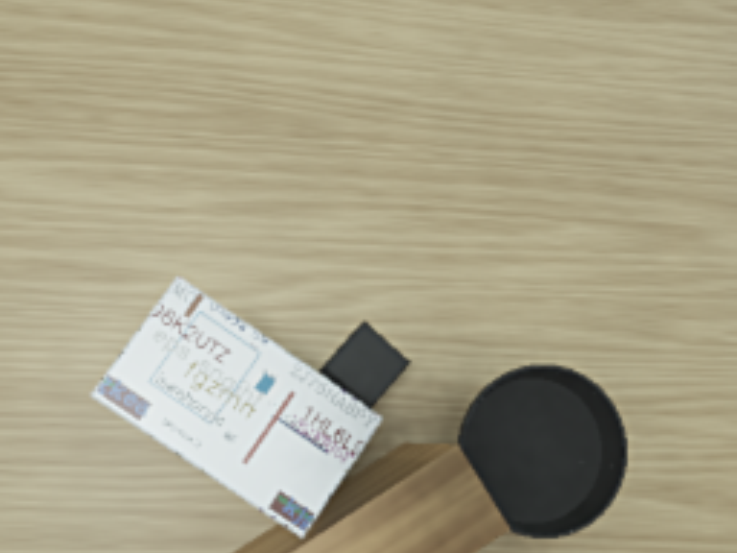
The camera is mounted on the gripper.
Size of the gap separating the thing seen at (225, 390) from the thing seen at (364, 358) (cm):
1.2
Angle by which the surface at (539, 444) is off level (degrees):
0
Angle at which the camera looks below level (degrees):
78
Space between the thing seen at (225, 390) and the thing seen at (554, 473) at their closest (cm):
5.3
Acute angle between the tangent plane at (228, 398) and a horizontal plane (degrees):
0
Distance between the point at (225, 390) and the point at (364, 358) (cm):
13.0
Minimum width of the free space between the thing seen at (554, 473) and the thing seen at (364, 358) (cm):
3.3
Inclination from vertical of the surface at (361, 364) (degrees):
90
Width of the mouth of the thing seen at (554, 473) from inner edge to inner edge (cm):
7.4
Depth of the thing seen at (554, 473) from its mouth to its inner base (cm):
1.8
